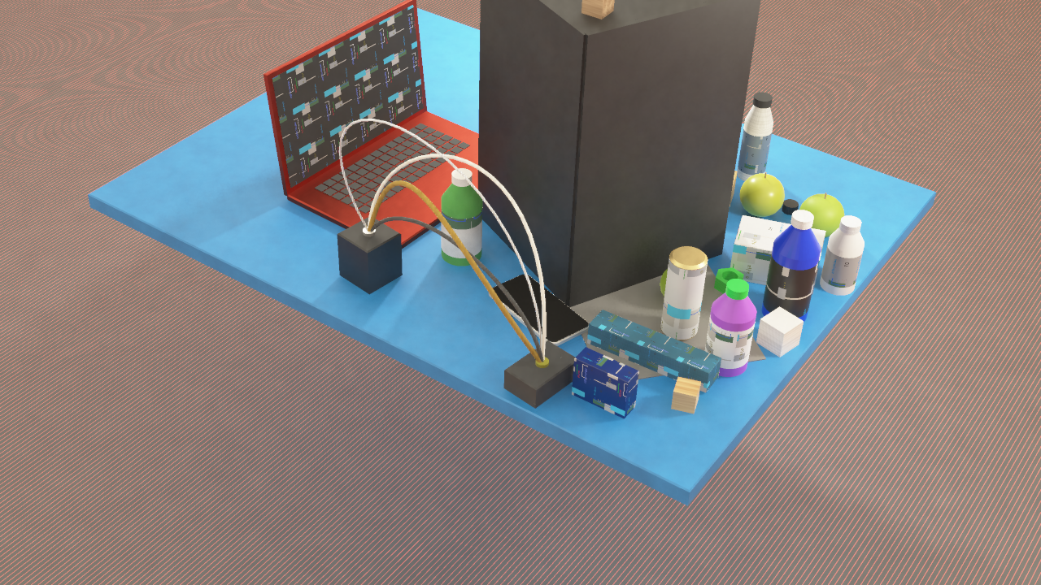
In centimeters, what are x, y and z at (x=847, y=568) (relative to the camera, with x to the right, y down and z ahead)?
(59.1, 50.0, 246.6)

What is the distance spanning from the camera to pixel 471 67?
255.6 centimetres

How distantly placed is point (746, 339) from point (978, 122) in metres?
2.170

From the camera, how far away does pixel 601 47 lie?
1.747 metres

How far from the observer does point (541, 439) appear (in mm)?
2704

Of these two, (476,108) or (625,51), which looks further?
(476,108)

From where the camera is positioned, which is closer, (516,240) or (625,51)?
(625,51)

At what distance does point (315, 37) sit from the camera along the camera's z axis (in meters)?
3.994

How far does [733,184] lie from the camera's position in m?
2.209

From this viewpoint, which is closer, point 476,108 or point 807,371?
point 476,108

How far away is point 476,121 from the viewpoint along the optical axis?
2404mm

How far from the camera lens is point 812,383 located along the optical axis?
285.9 centimetres

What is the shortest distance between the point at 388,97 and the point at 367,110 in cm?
5.3

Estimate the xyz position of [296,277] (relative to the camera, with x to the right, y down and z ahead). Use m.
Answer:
(-0.335, -0.022, 2.035)

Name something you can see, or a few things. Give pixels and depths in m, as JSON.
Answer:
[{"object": "bottle", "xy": [755, 137], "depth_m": 2.224}, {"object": "can", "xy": [683, 292], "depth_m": 1.887}]

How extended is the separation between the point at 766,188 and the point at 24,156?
209.9cm

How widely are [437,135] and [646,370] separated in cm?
66.5

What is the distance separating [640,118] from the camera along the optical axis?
6.083ft
